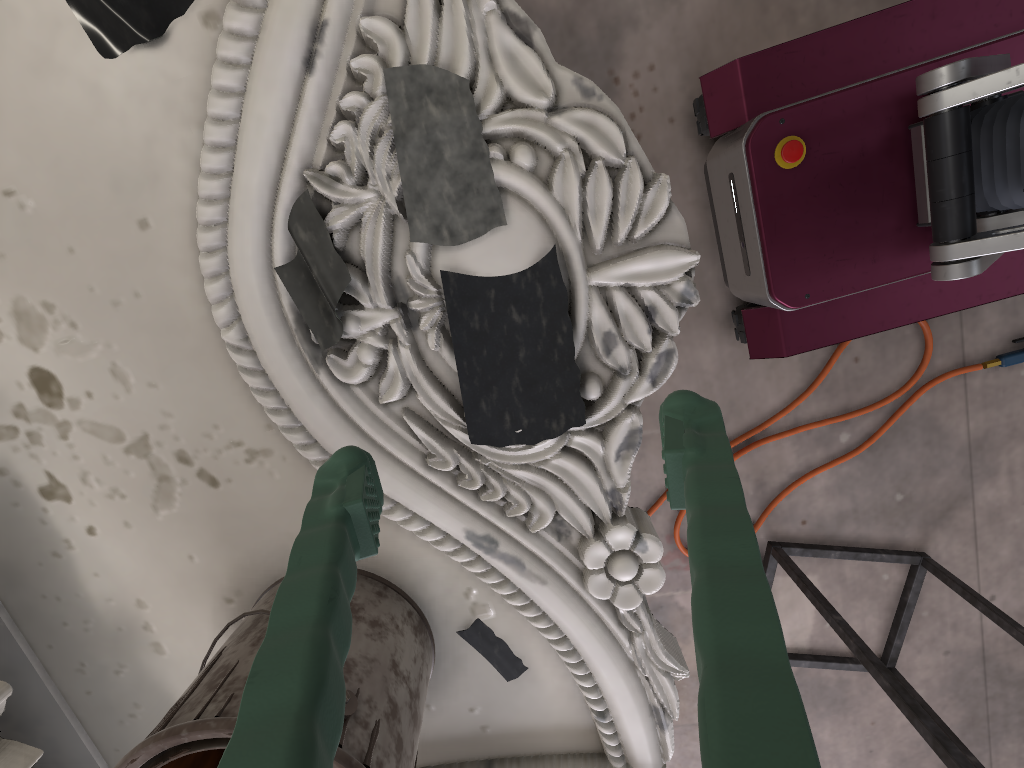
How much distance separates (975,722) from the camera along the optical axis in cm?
139.0

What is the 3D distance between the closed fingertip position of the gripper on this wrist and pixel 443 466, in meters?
0.250

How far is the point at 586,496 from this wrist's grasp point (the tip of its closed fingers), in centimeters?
26.4

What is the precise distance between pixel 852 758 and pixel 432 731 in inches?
62.46

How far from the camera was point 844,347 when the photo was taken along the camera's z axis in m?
1.109

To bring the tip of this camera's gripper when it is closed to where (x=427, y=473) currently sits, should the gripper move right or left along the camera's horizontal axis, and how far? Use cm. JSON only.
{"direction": "left", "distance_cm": 7.3}

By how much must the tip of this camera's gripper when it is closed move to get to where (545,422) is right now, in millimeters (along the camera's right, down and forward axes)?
(25, 8, 225)

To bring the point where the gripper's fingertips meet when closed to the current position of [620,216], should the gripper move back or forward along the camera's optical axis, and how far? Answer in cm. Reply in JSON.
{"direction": "forward", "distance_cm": 18.8}

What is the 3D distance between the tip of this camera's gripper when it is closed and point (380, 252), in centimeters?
25.0

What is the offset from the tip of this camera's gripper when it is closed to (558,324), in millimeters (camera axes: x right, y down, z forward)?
(34, -68, 203)

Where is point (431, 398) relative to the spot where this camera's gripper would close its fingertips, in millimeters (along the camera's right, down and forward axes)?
(-67, -11, 228)

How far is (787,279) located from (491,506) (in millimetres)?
688

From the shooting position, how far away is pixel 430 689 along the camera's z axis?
19.65 inches

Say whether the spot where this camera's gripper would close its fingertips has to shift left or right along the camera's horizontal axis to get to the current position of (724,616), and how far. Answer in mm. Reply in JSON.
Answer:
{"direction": "right", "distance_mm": 30}

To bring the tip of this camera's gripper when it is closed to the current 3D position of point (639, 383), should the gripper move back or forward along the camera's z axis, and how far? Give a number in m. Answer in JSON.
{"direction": "forward", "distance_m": 0.219}

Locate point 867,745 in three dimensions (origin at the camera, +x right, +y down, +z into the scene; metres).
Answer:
(1.022, 1.039, 1.418)

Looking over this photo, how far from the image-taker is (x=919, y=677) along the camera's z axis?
135.4 cm

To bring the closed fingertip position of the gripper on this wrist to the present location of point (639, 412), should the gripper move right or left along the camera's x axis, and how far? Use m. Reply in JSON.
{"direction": "right", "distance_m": 0.102}

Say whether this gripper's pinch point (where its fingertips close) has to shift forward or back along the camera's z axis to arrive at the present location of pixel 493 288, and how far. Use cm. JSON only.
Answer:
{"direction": "forward", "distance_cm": 20.1}

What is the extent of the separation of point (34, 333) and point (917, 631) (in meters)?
1.871
